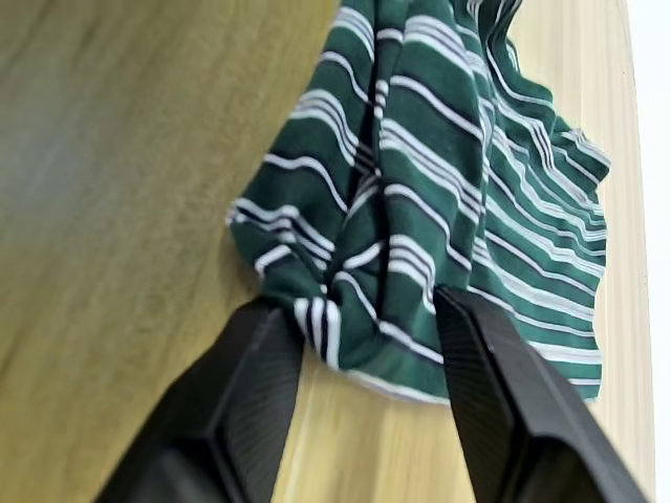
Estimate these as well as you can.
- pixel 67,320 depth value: 8 cm
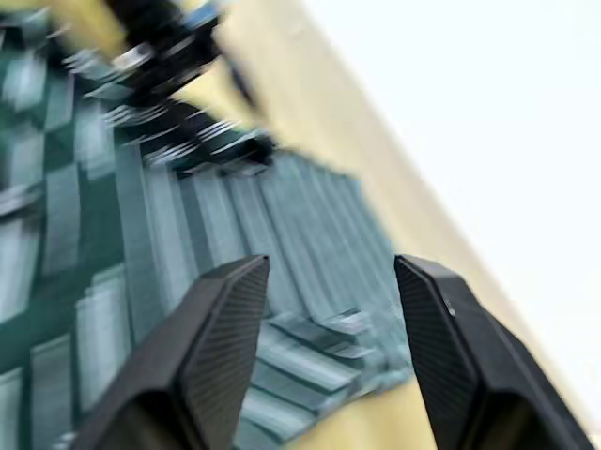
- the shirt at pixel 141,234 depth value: 20 cm
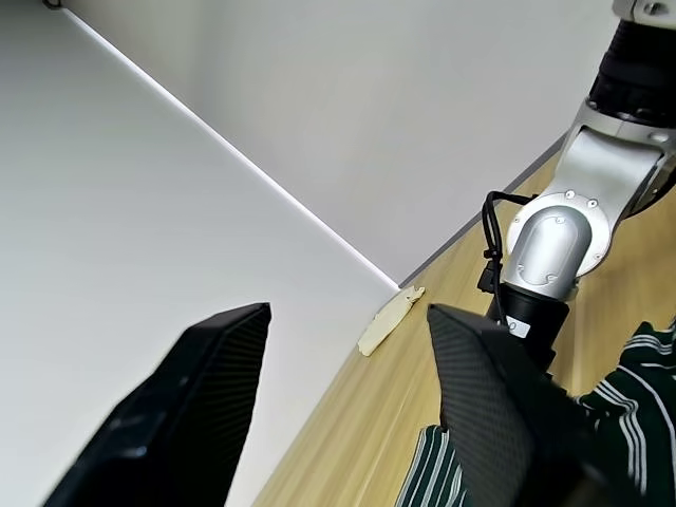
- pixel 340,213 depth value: 103 cm
